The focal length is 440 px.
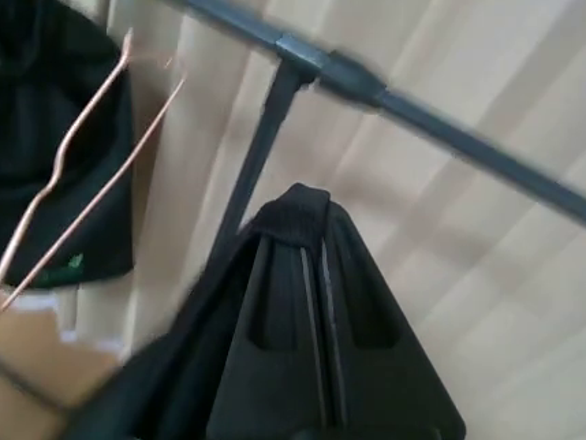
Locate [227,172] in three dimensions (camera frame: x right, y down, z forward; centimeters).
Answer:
(-12.2, -8.7, 82.1)

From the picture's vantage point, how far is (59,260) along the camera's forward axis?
713 millimetres

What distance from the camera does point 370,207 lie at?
0.727 metres

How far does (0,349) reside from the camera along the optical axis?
47.90 inches

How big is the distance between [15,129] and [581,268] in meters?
0.809

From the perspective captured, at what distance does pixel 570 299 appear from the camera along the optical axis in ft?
2.270

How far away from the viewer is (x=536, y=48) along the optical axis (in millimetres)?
510

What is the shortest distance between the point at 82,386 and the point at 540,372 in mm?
1152

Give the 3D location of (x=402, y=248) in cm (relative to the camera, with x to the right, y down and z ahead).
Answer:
(18.4, 4.8, 75.2)

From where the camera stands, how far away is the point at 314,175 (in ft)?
2.406

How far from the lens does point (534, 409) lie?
85.4cm

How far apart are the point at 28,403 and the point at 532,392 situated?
1225 mm

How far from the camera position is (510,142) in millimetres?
582

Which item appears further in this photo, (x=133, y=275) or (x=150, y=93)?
(x=133, y=275)

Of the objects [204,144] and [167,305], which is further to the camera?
[167,305]

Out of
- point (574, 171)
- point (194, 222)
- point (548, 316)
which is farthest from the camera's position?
point (194, 222)

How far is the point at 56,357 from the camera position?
1265mm

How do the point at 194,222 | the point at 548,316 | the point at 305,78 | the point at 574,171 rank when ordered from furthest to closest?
the point at 194,222
the point at 548,316
the point at 574,171
the point at 305,78

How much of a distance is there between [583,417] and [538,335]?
0.217m

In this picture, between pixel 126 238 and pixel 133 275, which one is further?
pixel 133 275

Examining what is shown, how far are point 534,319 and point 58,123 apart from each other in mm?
786

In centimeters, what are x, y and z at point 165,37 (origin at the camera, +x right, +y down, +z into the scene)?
(-19.5, -27.9, 67.2)

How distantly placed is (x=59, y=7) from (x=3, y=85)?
116 mm
